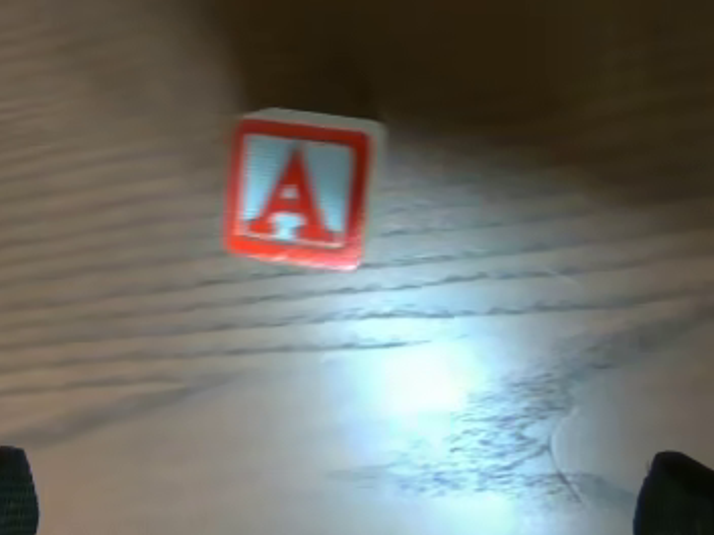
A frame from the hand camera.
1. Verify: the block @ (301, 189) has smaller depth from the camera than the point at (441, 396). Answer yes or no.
Yes
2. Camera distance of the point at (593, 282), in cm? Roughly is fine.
17cm
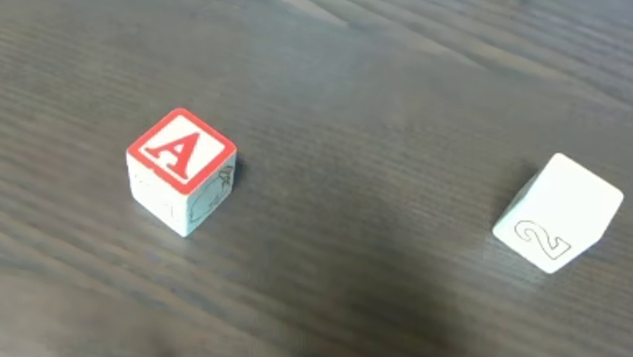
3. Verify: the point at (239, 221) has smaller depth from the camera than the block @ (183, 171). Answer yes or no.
No
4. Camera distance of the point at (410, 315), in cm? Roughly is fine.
21cm
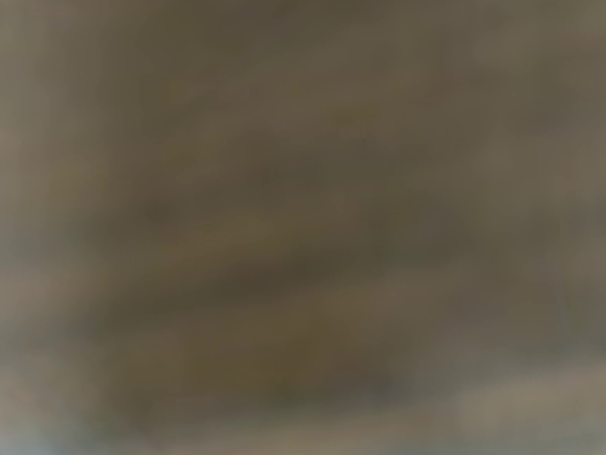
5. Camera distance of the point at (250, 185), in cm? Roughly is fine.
14cm
